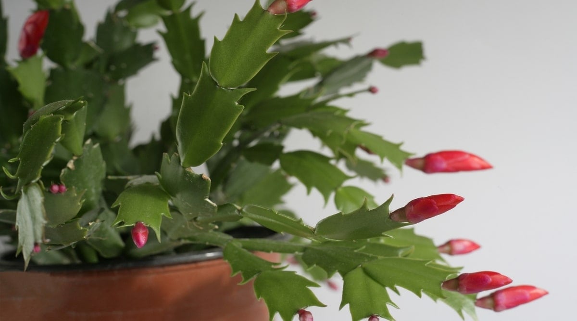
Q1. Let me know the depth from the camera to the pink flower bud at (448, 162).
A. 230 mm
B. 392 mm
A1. B

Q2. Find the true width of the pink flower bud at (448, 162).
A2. 10 mm

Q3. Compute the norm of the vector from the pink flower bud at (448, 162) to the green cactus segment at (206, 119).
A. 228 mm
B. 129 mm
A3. B

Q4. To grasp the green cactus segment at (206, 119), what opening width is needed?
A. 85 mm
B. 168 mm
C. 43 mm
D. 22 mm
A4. D

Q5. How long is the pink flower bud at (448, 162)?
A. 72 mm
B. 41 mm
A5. B

